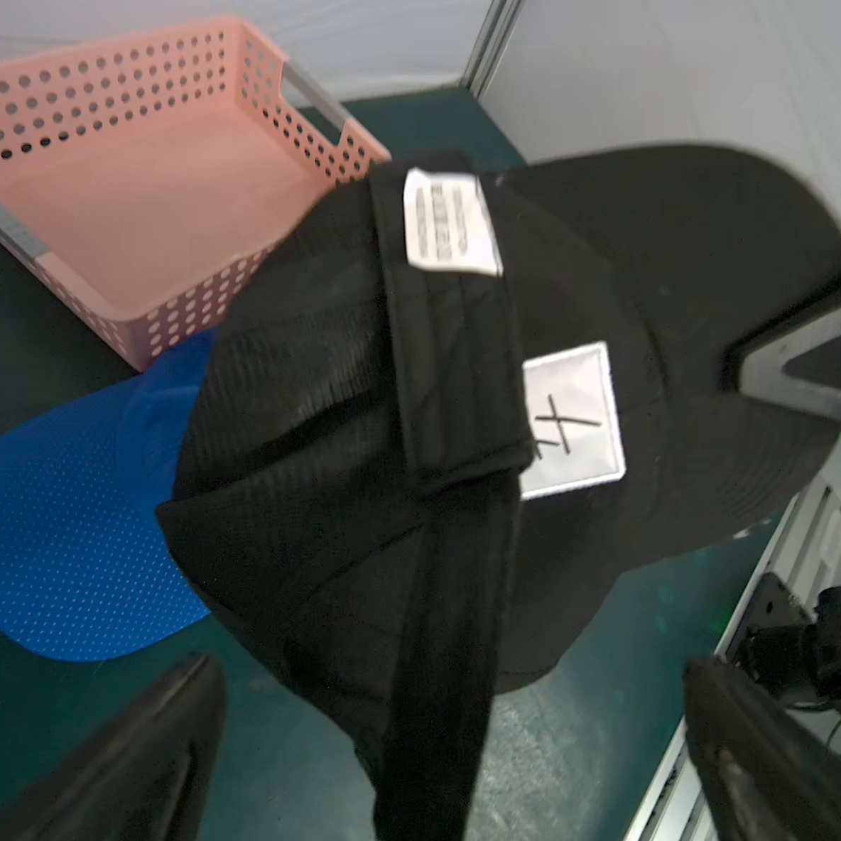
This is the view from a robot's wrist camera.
Ignoring left-right and up-down, how far ahead of the fingers along the gripper's axis is the blue baseball cap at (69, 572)? A rough figure will do.
143 mm
left/right distance from the fingertips to the blue baseball cap
A rough figure will do.
left: 219 mm
